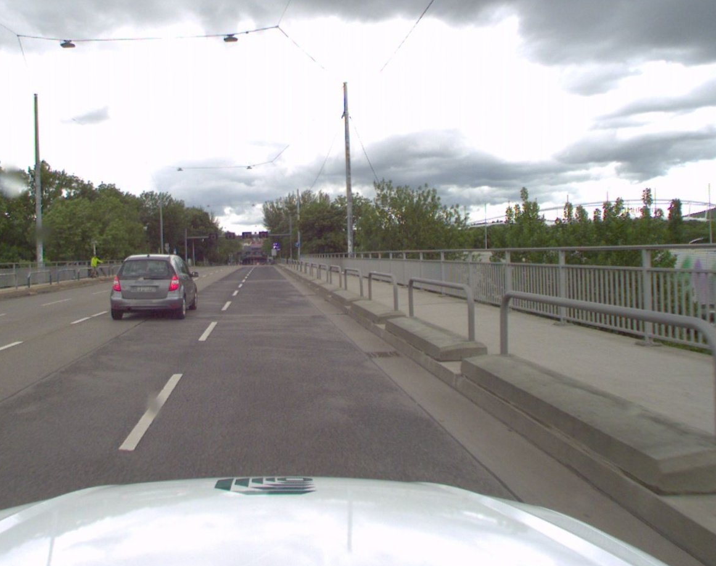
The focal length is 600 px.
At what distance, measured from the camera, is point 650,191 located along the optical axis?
38186mm

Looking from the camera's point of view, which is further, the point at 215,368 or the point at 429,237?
the point at 429,237

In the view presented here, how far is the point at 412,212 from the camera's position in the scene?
124 ft

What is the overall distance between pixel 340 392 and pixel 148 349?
4102 millimetres

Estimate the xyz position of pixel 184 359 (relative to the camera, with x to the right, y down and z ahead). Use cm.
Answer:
(-253, 110, 842)

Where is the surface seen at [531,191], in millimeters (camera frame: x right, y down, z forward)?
(10763, -5871, 40630)

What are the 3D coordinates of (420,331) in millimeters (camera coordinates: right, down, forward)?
(832, 683, 9002)

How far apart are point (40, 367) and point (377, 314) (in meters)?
6.36

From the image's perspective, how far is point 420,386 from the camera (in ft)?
22.6

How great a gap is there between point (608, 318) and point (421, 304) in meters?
5.89

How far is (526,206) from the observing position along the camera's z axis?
4039cm

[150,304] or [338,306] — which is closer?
[150,304]

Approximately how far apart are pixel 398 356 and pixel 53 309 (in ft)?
42.6

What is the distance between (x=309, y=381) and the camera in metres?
7.10

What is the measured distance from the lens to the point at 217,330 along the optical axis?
11.7 m

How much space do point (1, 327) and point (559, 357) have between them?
11.2 m

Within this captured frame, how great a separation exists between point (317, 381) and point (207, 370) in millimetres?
1515

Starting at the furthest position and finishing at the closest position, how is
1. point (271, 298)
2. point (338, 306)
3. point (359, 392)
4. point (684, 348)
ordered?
1. point (271, 298)
2. point (338, 306)
3. point (684, 348)
4. point (359, 392)

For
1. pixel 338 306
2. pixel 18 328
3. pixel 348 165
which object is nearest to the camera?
pixel 18 328

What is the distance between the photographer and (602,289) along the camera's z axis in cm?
977

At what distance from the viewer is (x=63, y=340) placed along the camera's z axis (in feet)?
32.9

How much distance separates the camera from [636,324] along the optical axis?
29.9 feet
